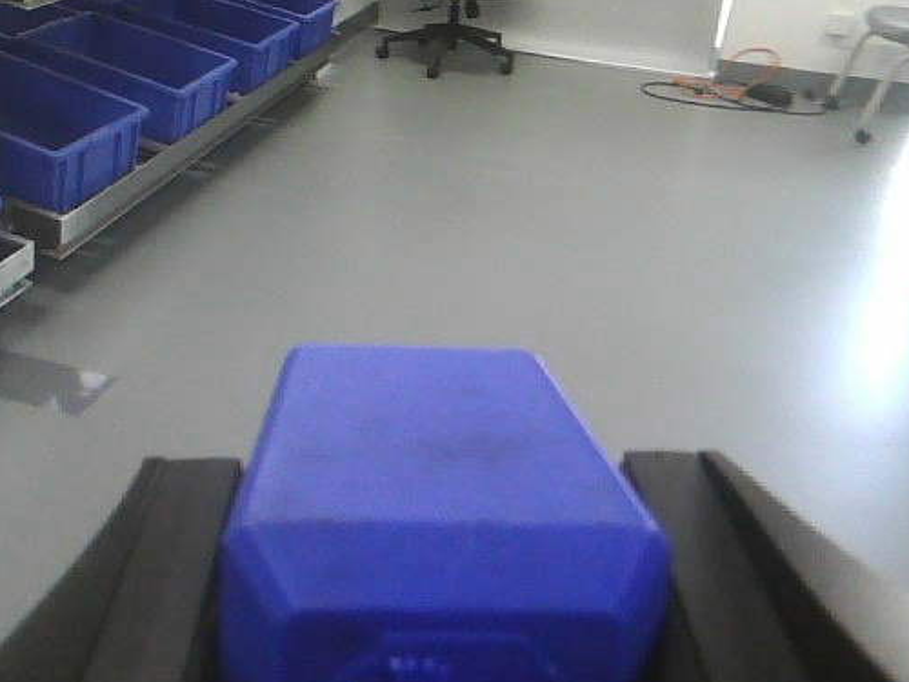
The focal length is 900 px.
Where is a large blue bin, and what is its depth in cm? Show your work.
Position in the image: (442, 561)
Edge pixels: (222, 542), (666, 542)
Apparent span = 666 - 222 = 444 px
Real span: about 4.1 cm
Depth = focal length * real span / apparent span = 900 * 4.1 / 444 = 8.3 cm
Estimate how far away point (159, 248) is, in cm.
231.0
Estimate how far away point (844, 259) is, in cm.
251.2
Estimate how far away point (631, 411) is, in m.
1.82
